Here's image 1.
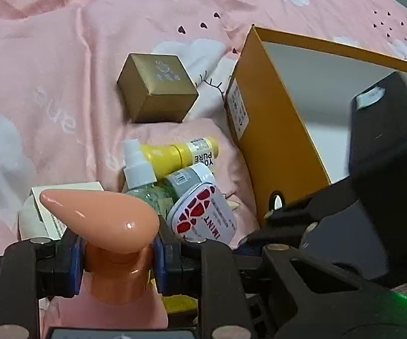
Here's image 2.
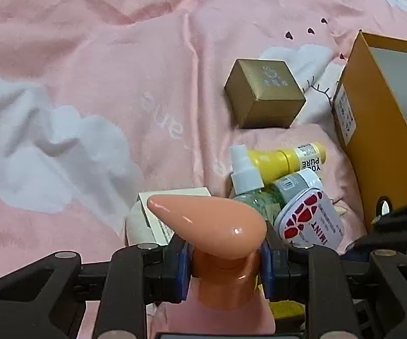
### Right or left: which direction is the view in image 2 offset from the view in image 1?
left

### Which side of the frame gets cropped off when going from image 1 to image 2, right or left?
right

